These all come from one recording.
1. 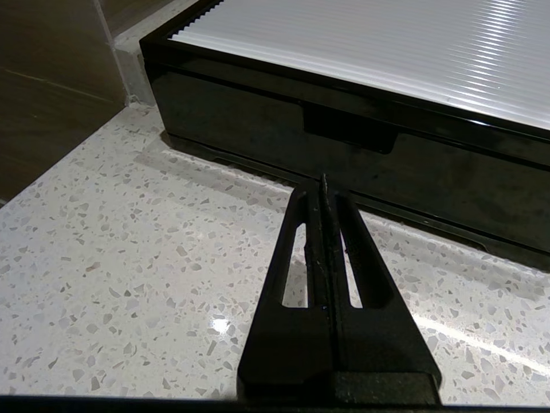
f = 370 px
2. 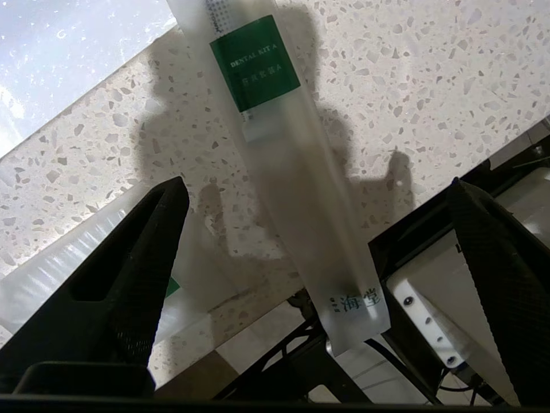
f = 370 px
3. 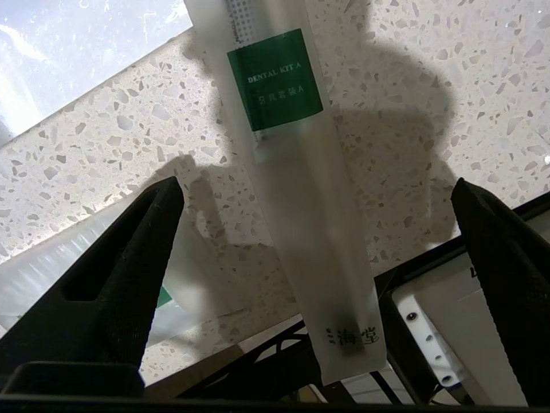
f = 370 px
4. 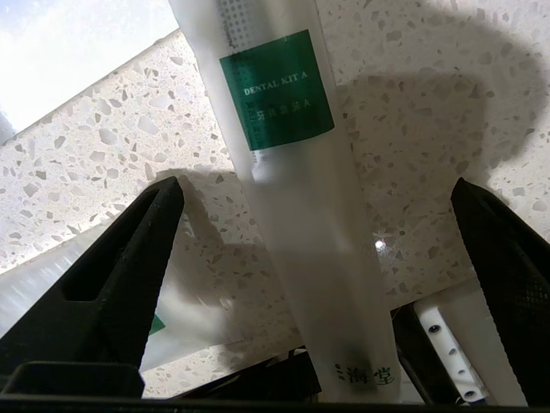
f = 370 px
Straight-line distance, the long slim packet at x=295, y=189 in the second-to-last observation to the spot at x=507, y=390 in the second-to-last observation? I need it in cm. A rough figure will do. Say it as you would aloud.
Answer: twenty centimetres
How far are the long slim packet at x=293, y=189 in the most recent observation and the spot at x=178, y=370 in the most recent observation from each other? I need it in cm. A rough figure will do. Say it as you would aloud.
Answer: eleven centimetres
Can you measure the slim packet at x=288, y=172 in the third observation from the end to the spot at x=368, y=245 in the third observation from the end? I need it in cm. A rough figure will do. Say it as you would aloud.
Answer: five centimetres
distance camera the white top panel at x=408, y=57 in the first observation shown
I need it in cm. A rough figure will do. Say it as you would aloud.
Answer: seventeen centimetres
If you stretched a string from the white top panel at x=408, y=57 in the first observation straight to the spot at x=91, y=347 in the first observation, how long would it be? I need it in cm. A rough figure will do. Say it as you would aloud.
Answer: eighteen centimetres
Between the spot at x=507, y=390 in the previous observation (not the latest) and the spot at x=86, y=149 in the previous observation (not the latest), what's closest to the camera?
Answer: the spot at x=86, y=149 in the previous observation (not the latest)
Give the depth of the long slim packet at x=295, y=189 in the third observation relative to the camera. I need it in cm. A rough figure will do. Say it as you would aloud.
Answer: fifteen centimetres
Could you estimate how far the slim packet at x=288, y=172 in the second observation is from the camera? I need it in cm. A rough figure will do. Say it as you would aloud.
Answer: sixteen centimetres
